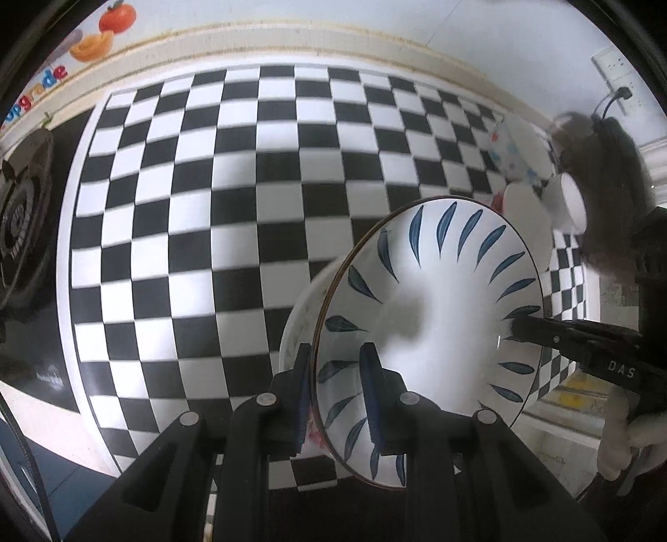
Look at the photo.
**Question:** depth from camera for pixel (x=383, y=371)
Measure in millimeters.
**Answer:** 96 millimeters

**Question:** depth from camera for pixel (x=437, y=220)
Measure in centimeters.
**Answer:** 14.4 centimeters

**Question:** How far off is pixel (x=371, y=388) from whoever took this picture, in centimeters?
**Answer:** 8.8 centimeters

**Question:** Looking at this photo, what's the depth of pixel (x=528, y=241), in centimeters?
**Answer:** 24.5 centimeters

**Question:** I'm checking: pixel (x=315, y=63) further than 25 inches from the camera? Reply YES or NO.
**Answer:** NO

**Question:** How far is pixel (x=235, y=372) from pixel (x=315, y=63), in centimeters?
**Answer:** 38.6 centimeters

